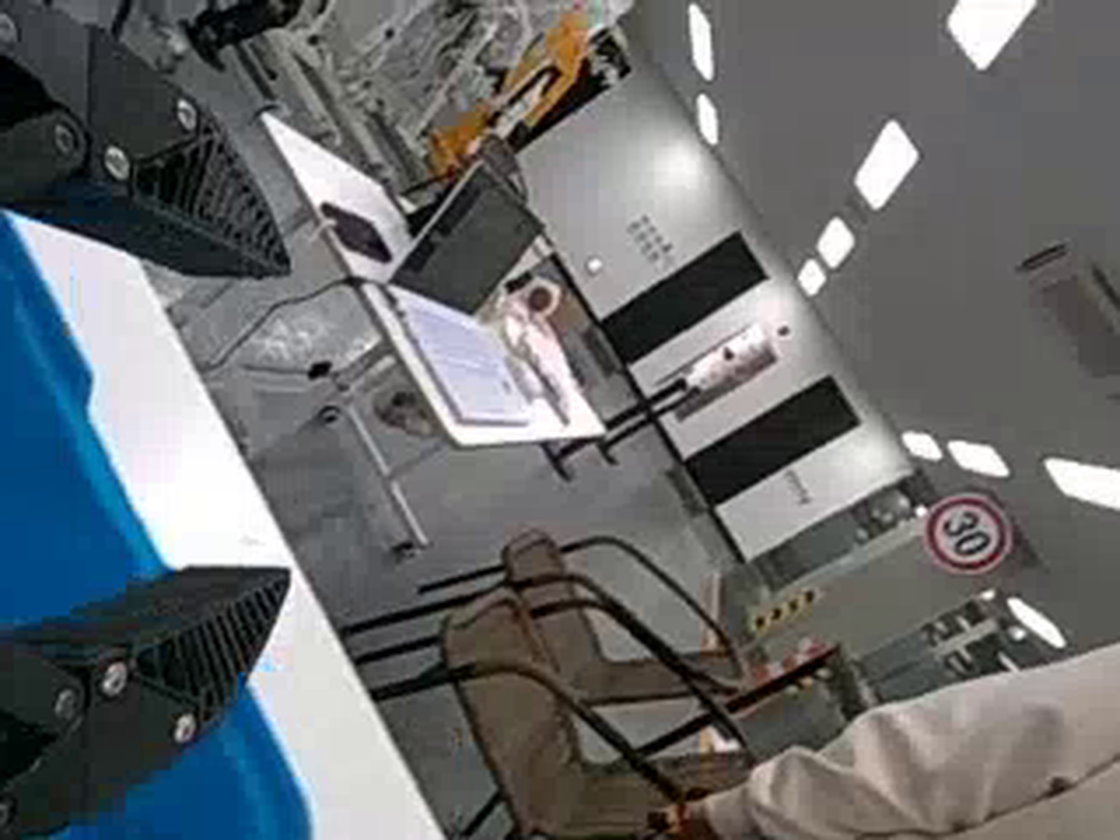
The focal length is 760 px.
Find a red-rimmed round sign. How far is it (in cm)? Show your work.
Position in the image: (967, 526)
Edges: (929, 533), (1013, 533)
Size in the image = 1013 - 929 = 84 px
Real size ~ 45.6 cm
Depth = focal length * real size / size in the image = 760 * 45.6 / 84 = 412.6 cm
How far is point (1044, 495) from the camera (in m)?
5.760
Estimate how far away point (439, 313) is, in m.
1.292
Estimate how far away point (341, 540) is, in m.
2.029
